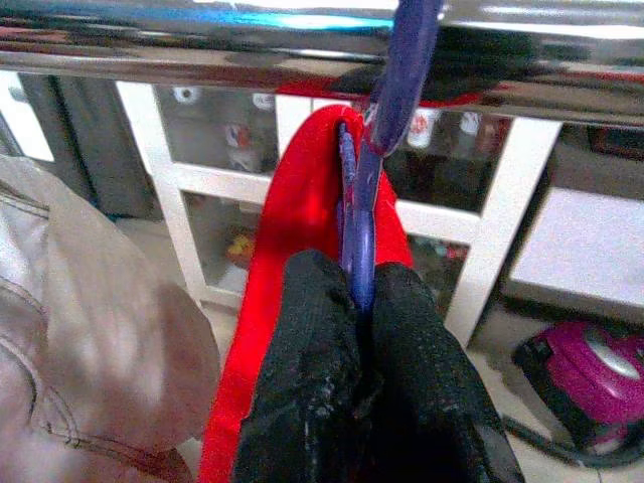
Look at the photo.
the magenta appliance @ (584, 372) or point (342, 282) in front - point (342, 282)
point (69, 381) or point (408, 25) in front - point (408, 25)
point (147, 137) or point (84, 379) in front - point (84, 379)
point (257, 133) or point (398, 379) in front - point (398, 379)
